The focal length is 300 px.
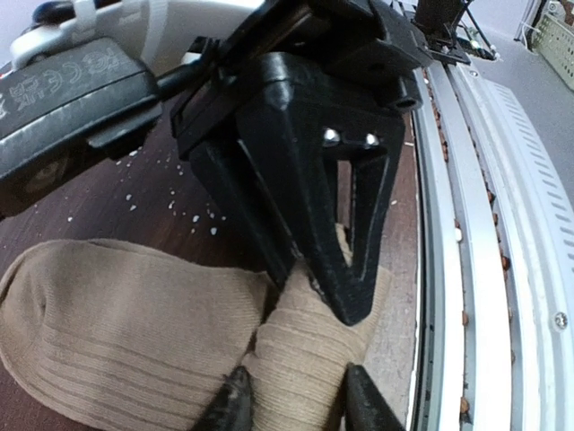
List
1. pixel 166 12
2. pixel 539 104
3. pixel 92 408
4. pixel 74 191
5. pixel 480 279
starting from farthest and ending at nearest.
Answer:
pixel 539 104, pixel 74 191, pixel 480 279, pixel 92 408, pixel 166 12

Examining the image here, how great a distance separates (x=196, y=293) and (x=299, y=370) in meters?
0.06

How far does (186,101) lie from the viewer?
0.11 metres

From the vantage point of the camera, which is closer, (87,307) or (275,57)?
(275,57)

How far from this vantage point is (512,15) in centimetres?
40.1

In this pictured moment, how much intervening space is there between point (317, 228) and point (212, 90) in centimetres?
5.9

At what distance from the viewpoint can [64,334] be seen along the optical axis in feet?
0.34

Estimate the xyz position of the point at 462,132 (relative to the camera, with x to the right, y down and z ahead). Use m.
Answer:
(0.134, -0.074, 0.209)

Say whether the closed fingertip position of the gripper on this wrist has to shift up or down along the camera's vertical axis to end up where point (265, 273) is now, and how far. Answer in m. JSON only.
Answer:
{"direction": "up", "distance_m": 0.031}

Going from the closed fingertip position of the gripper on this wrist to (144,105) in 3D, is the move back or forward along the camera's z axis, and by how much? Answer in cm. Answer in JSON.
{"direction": "back", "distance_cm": 3.5}

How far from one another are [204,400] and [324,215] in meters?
0.08

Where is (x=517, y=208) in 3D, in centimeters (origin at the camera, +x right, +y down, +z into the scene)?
(15.0, -1.1, 16.5)

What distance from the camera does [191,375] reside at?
10.4cm

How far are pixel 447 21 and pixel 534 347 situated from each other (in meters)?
0.38

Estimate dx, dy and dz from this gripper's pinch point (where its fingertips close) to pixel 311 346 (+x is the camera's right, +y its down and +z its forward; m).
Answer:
(0.004, -0.013, -0.002)

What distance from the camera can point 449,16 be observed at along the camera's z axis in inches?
11.34

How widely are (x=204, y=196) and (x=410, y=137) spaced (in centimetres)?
14.6

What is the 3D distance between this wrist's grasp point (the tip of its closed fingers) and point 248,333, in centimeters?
2.8

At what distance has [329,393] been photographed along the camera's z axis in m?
0.09

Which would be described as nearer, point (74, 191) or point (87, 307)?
point (87, 307)

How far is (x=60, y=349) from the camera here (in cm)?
10.1

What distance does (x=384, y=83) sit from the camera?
0.10 metres

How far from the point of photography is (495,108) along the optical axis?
237mm

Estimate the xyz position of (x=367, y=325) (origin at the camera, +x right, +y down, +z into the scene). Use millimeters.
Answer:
(26, 37, 104)

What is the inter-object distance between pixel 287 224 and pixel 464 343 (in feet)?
0.34

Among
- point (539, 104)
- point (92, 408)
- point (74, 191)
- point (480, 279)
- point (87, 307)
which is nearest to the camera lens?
point (92, 408)

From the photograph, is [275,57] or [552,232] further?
[552,232]
